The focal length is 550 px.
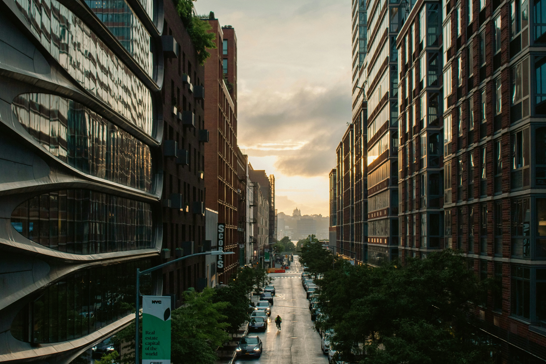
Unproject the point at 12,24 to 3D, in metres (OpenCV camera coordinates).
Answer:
(-9.39, -5.69, 19.80)

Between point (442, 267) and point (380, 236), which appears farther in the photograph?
point (380, 236)

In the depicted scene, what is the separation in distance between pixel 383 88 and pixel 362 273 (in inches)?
1525

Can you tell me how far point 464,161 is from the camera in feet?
113

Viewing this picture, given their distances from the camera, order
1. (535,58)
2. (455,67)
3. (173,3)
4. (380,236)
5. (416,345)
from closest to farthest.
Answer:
(416,345)
(535,58)
(455,67)
(173,3)
(380,236)

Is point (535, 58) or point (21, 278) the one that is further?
point (535, 58)

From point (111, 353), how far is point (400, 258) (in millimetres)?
37920

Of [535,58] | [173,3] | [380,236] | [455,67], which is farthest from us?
[380,236]

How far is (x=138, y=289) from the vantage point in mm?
20310

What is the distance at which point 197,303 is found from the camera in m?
30.6

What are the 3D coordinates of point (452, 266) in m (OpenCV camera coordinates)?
(8.47, 3.99, 26.29)

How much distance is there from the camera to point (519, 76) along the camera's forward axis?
86.4 ft

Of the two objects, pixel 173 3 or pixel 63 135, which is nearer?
pixel 63 135

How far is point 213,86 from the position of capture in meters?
67.7

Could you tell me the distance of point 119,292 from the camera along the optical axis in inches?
1264

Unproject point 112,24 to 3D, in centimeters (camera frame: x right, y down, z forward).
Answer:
(-866, -853, 2979)

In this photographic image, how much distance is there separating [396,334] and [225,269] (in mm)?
52304

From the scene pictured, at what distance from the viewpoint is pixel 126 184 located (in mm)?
32449

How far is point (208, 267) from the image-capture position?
62.1 m

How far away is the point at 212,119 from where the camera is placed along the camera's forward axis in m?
66.8

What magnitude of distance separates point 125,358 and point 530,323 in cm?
1769

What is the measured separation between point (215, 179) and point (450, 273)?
4504 cm

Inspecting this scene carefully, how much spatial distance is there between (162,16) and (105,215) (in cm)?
1613
